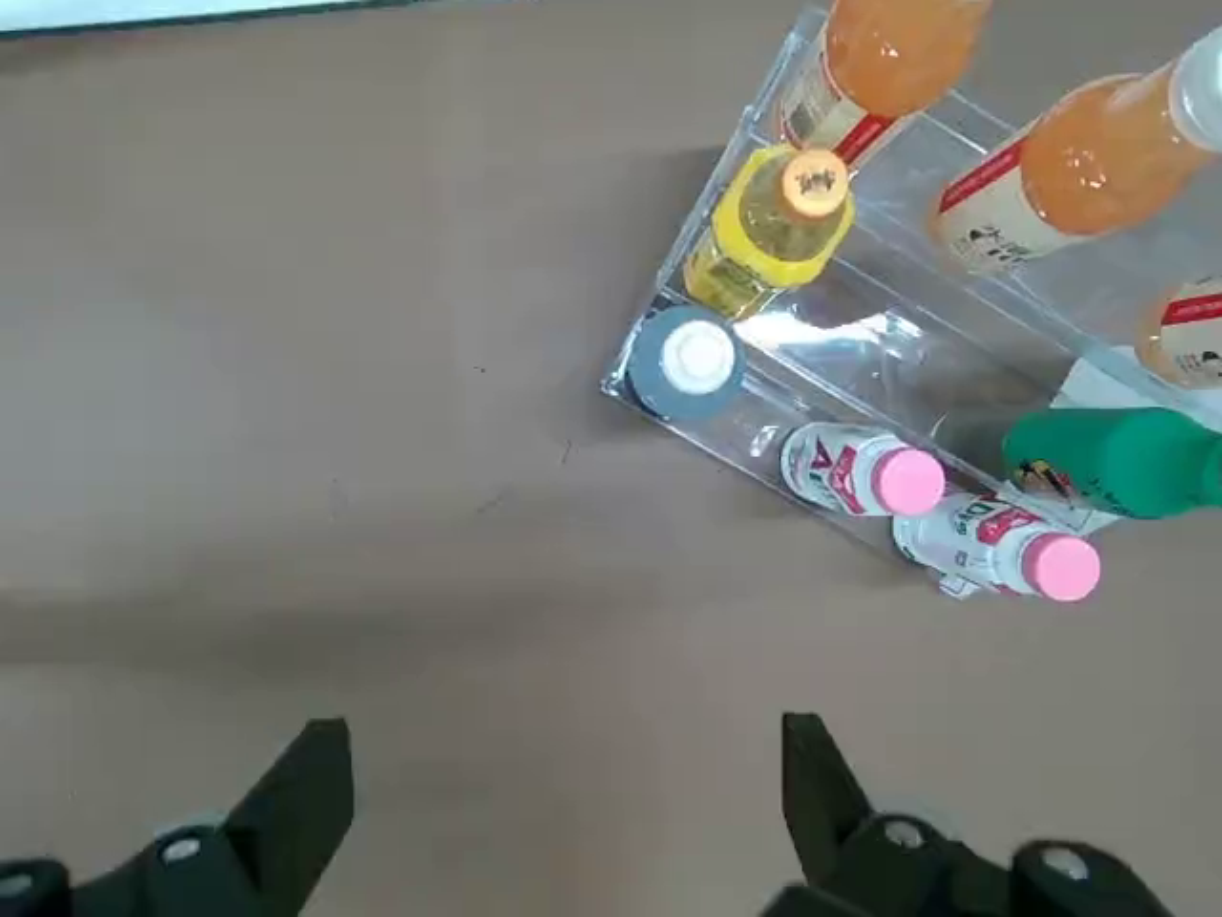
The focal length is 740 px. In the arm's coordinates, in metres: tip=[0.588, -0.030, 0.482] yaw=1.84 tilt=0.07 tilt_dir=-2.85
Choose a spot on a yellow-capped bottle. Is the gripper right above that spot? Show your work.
Yellow-capped bottle: pixel (783, 214)
Where the gripper would land: (606, 498)
Gap right in the picture ≈ 0.084 m
Gap up in the picture ≈ 0.152 m
Picture right, in the arm's axes = (cos(yaw), sin(yaw)) = (cos(1.84), sin(1.84)) = (-0.266, 0.964)
Picture up, in the arm's axes = (-sin(yaw), cos(yaw)) = (-0.964, -0.266)
Move = gap right · picture right + gap up · picture up = 0.084 · (-0.266, 0.964) + 0.152 · (-0.964, -0.266) = (-0.169, 0.041) m
New position = tip + move = (0.588, -0.030) + (-0.169, 0.041) = (0.419, 0.011) m
Length of the move = √((-0.169)² + 0.041²) = 0.174 m
Lined up (within 0.02 m)? 0.174 ≥ 0.02, so no
